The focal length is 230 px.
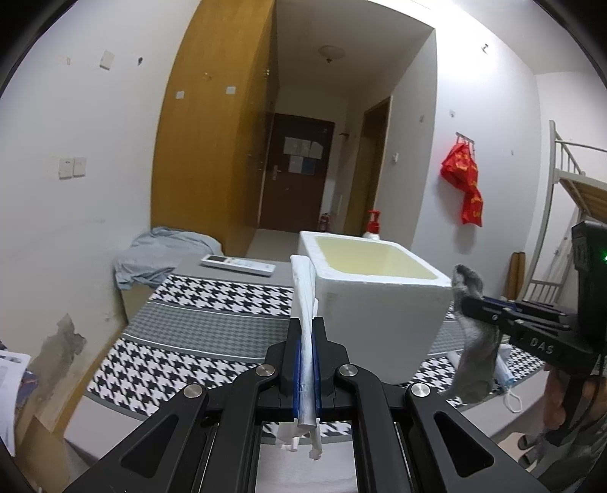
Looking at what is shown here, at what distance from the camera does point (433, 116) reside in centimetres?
122.3

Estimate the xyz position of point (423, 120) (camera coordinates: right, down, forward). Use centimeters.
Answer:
(88.5, -107.8, 134.9)

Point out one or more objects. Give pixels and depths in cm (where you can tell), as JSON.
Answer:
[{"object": "white remote", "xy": [238, 264], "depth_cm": 57.4}, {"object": "folded white paper towel", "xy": [304, 300]}, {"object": "open white foam box", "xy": [379, 303], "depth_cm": 22.4}, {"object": "crumpled blue-grey cloth", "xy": [163, 254], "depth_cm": 114.2}, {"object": "sock", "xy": [474, 334], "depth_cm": 16.1}, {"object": "houndstooth-covered table", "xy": [213, 326], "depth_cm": 35.7}]

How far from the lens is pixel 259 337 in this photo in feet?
1.173

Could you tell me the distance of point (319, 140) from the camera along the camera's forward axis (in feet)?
11.793

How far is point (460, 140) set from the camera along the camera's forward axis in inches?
49.74

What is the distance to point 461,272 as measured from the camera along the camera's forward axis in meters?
0.191

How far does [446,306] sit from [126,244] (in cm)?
153.3

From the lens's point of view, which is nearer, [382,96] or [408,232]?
[408,232]

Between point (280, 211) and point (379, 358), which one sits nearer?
point (379, 358)

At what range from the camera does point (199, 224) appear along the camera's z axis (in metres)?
1.449

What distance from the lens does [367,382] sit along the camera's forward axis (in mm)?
67

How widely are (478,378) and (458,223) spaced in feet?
5.643

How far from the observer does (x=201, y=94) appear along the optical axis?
1.113 metres

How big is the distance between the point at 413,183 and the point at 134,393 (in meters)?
1.849

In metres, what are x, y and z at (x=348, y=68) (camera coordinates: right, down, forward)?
(0.555, -2.505, 2.162)

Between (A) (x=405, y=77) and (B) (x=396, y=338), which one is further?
(A) (x=405, y=77)

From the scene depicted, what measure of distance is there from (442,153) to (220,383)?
175.6cm
